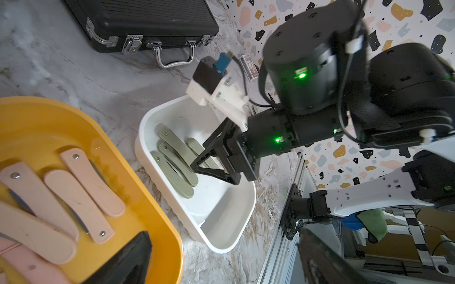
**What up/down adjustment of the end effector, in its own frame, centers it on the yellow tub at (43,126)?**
2.9 cm up

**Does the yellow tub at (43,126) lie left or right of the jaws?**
Left

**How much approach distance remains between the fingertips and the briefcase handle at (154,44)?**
28.2 cm

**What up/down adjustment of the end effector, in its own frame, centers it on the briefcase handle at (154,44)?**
11.4 cm up

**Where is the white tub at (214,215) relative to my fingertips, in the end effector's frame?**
2.2 cm to the left / 17.4 cm down / 17.0 cm forward

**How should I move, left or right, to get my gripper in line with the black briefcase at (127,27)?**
Left

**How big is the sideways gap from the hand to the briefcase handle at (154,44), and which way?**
13.1 cm to the left

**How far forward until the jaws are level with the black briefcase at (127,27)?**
22.4 cm

